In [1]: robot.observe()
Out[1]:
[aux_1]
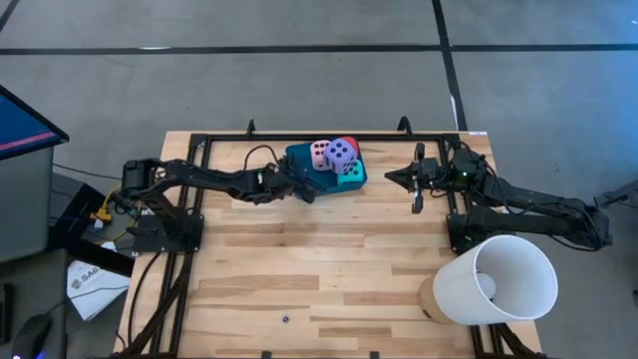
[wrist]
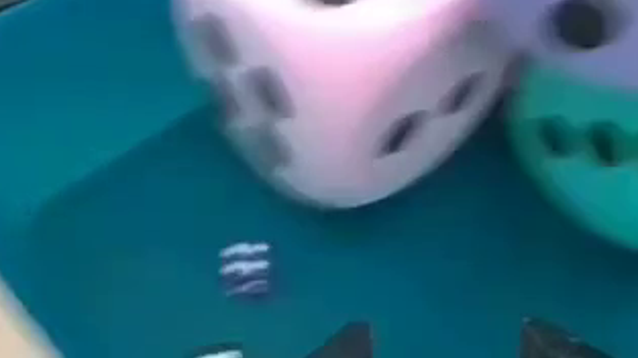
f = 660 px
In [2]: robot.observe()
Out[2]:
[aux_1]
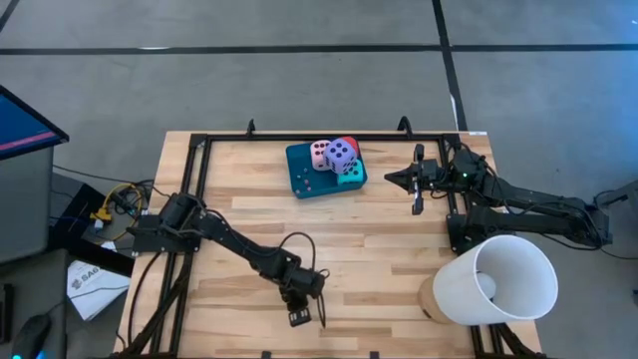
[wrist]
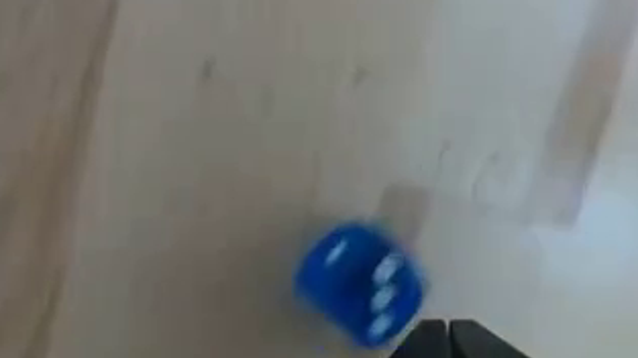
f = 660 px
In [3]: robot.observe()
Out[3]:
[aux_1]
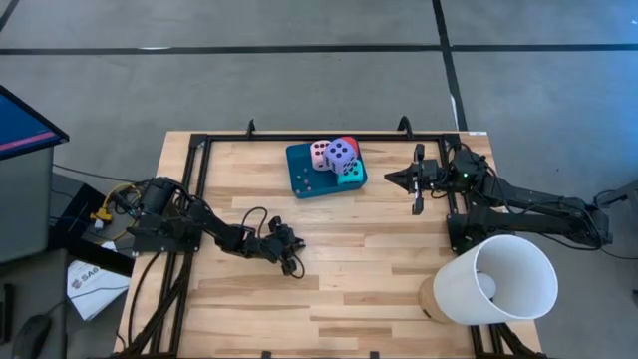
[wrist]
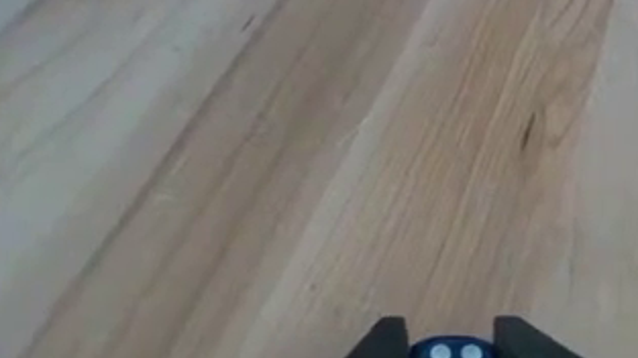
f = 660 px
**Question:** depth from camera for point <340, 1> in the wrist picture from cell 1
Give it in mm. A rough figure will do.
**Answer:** 175 mm.

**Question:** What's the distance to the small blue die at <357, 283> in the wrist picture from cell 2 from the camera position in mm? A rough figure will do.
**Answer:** 102 mm.

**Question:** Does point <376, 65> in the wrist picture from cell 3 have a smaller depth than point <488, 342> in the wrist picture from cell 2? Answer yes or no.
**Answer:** No.

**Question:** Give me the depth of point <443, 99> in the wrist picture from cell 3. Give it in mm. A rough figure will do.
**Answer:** 144 mm.

